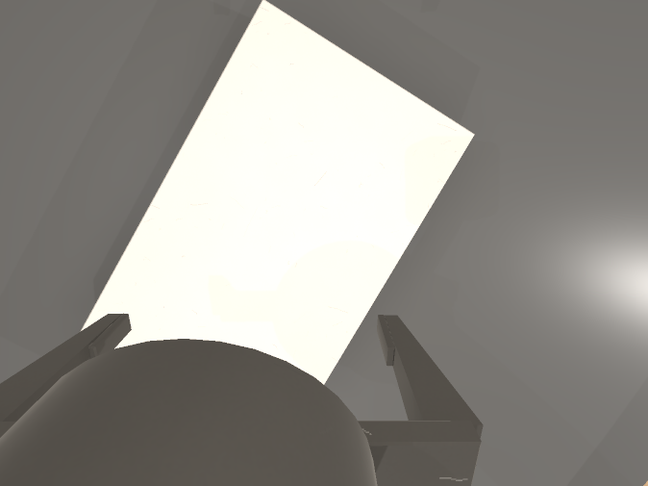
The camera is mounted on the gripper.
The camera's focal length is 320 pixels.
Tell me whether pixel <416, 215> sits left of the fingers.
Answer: no
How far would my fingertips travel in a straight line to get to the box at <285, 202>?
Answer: 7.8 centimetres
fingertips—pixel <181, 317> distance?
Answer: 8.6 centimetres
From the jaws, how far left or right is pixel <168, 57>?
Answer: 6.8 centimetres left
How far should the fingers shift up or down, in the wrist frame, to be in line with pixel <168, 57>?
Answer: 10.9 centimetres up
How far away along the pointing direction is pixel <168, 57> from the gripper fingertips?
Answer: 11.7 centimetres
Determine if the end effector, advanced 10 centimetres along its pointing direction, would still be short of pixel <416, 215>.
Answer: no
